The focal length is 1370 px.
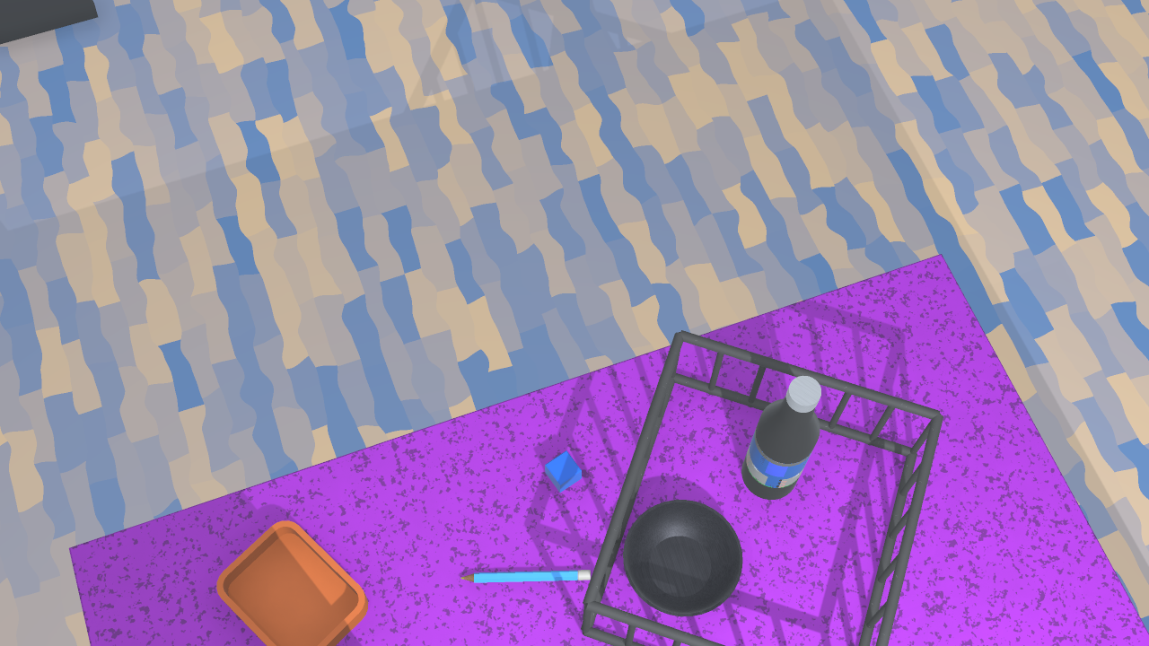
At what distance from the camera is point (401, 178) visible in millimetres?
2450

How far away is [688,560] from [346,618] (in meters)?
0.352

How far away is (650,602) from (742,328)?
1.120 ft

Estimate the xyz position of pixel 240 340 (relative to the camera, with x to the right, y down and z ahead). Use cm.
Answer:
(-56.3, 2.9, 231.1)

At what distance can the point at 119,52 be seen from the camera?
2.558 m

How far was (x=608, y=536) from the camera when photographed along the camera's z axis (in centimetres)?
131.0

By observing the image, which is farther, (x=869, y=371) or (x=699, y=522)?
(x=869, y=371)

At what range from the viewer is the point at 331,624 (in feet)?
4.557

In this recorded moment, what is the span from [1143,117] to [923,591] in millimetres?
1461

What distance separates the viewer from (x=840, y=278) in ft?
7.795

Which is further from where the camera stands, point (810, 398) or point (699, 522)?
point (699, 522)

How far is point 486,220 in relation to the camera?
2416mm

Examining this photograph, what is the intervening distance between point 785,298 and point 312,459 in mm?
840

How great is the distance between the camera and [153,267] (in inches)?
93.22

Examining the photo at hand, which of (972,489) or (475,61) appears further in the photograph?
(475,61)

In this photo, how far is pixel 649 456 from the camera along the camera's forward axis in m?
1.463

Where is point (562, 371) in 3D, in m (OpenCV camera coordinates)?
(-0.020, 0.080, 2.295)
